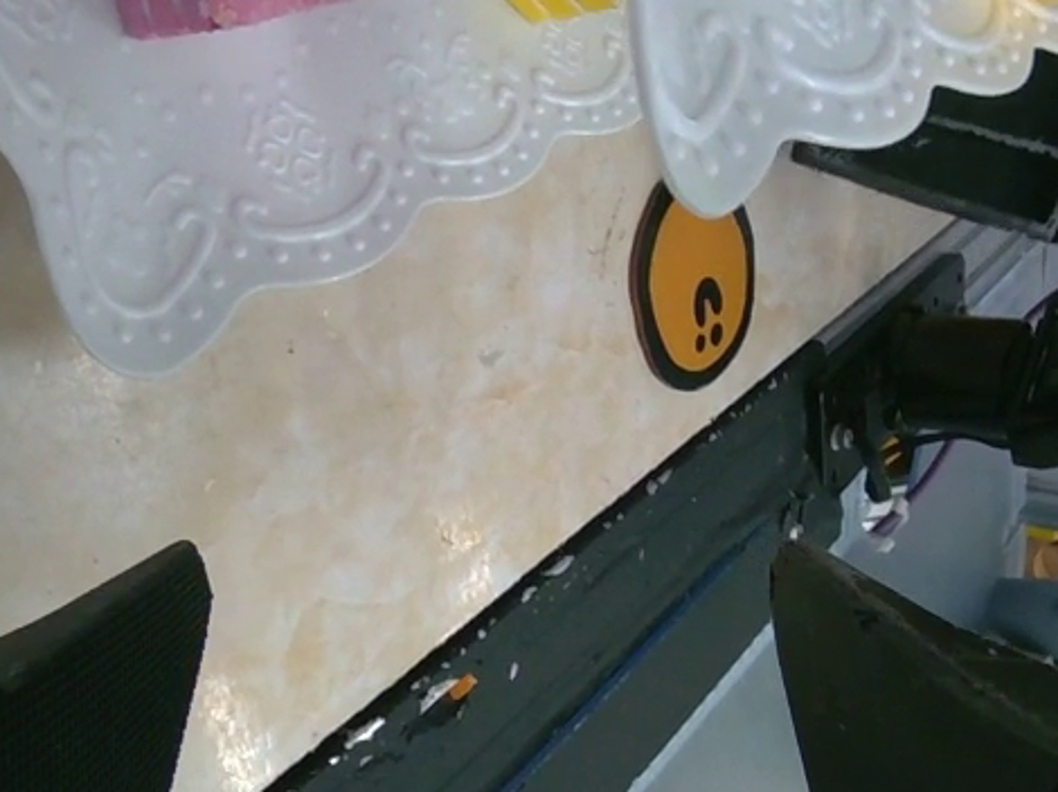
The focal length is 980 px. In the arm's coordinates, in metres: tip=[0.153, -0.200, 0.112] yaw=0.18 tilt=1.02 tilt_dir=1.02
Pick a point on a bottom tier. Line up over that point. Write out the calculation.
Bottom tier: at (262, 149)
Going straight down, the gripper lands at: (151, 470)
Gap right in the picture ≈ 0.025 m
Gap up in the picture ≈ 0.071 m
Picture right, in the arm's axes = (cos(yaw), sin(yaw)) = (cos(0.18), sin(0.18)) = (0.984, 0.179)
Picture up, in the arm's axes = (-sin(yaw), cos(yaw)) = (-0.179, 0.984)
Move = gap right · picture right + gap up · picture up = 0.025 · (0.984, 0.179) + 0.071 · (-0.179, 0.984) = (0.012, 0.074) m
Target = tip + move = (0.153, -0.200) + (0.012, 0.074) = (0.165, -0.126) m
Length of the move = √(0.012² + 0.074²) = 0.075 m
Lined up before the move (within 0.02 m)? 0.075 ≥ 0.02, so no
